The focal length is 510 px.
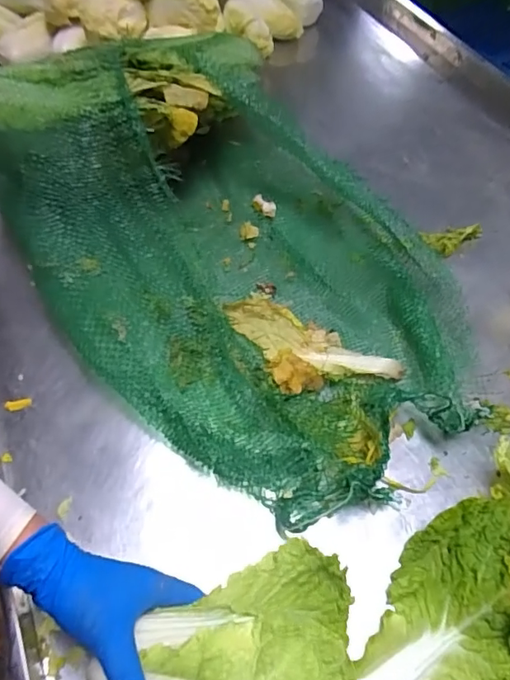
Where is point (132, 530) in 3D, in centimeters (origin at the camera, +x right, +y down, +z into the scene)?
(-14.2, 21.7, 58.4)

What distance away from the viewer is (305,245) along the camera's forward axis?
0.806 meters

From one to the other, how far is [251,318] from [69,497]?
1.090ft

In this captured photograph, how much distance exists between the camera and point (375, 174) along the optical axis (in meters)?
0.898

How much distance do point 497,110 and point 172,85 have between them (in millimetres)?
635

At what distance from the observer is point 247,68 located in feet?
2.681

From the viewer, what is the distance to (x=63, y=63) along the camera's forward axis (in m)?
0.712

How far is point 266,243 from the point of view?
798 millimetres

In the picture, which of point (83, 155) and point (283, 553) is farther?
point (83, 155)

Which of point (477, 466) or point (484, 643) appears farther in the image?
point (477, 466)

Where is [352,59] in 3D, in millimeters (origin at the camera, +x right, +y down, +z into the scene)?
(217, -628, 1114)

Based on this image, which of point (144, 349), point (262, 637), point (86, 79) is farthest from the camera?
point (86, 79)

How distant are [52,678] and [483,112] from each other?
1.103 meters

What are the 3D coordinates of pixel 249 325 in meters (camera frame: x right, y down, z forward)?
(-0.009, -0.023, 0.725)

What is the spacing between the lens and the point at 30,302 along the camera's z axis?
2.452 ft

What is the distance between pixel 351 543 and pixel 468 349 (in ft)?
0.999

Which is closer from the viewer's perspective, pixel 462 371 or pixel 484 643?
pixel 484 643

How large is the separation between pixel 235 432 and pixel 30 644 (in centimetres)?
29.3

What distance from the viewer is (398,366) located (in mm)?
688

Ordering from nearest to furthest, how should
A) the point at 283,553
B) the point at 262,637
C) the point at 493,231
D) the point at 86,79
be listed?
the point at 262,637, the point at 283,553, the point at 86,79, the point at 493,231

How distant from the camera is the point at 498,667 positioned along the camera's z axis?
50.1 cm

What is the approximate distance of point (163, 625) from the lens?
1.310 ft

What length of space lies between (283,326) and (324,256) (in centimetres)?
14.6
